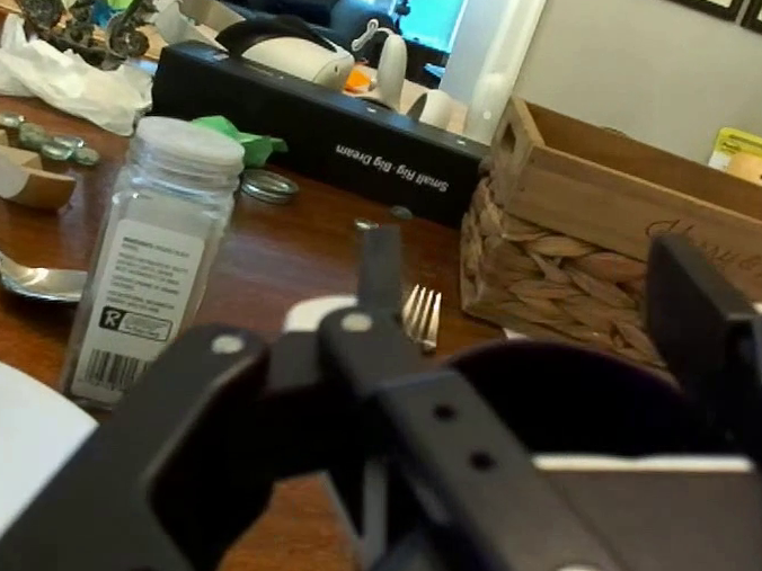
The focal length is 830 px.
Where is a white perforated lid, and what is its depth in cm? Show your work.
Position in the image: (196, 151)
Endpoints: (136, 135), (243, 162)
Size in the image = sqrt((243 - 136)^2 + (162 - 135)^2) = 110 px
Actual size ≈ 3.8 cm
Depth = focal length * actual size / size in the image = 830 * 3.8 / 110 = 28.7 cm
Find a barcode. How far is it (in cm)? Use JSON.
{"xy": [111, 371], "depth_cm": 29.9}
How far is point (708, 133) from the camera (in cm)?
270.9
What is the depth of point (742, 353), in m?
0.125
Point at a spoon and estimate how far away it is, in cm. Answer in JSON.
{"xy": [41, 283], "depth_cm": 36.0}
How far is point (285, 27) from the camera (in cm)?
82.0
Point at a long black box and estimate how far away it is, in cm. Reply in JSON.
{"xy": [401, 162], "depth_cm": 70.3}
